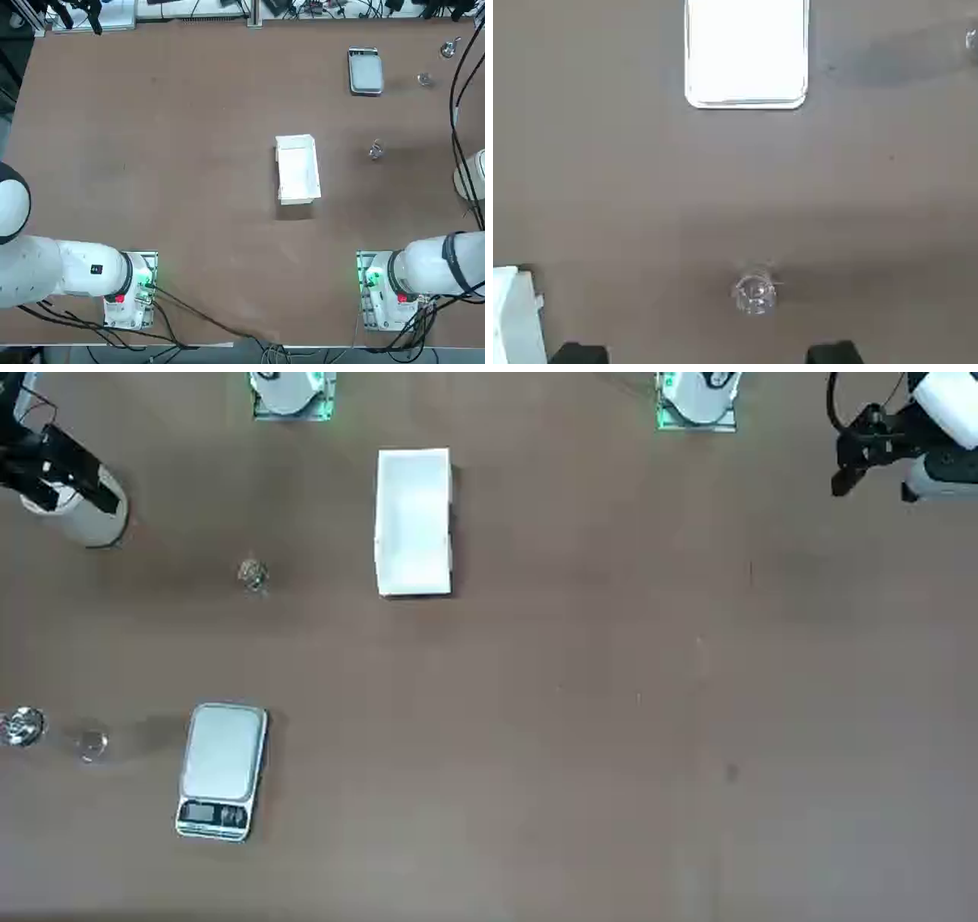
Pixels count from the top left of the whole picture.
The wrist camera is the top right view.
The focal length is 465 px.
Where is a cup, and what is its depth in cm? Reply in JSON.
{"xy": [754, 292], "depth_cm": 63.4}
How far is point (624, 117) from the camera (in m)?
0.600
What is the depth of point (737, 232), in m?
0.618
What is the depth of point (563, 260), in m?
0.640
